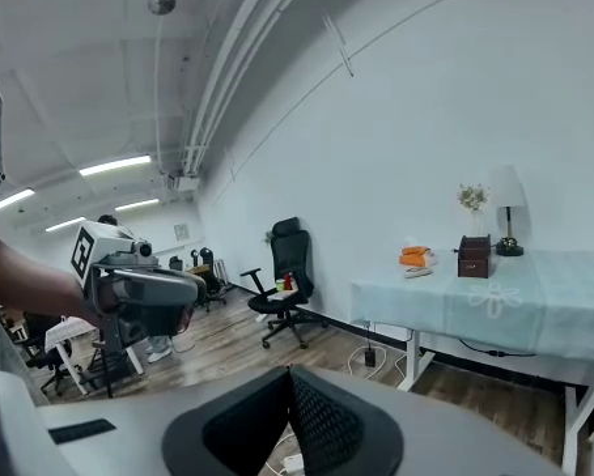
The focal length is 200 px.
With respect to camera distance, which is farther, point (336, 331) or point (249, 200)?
point (249, 200)

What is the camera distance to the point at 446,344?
3.164 ft

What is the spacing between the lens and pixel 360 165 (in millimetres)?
1347

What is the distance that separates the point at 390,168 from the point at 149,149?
4063 millimetres

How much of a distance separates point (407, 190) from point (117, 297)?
1325 millimetres

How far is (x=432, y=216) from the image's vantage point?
3.299ft

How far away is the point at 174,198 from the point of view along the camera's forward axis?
501.8 cm

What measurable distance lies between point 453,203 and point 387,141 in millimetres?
538

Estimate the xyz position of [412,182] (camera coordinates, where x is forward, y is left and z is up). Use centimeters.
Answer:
(107.1, -67.4, 34.1)

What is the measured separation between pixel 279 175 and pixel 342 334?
1.778 meters

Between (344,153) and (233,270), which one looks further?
(233,270)

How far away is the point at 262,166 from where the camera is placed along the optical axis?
7.946ft

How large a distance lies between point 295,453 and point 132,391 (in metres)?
1.584

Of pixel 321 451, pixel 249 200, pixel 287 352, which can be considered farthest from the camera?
pixel 249 200

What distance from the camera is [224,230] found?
4.166 meters

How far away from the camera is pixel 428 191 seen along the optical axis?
100.4 cm

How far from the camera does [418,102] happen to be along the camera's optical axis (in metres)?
0.932

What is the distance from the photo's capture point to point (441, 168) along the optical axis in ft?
3.010

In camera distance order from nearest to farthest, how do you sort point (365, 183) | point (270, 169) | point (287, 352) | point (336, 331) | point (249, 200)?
1. point (365, 183)
2. point (287, 352)
3. point (336, 331)
4. point (270, 169)
5. point (249, 200)

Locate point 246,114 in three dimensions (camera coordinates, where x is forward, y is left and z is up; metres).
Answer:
(2.480, 0.662, 1.697)

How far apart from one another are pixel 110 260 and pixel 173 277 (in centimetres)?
9.4

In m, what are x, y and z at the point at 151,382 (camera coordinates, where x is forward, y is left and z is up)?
(1.246, 1.357, -1.284)

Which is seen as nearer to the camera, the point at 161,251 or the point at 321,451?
the point at 321,451
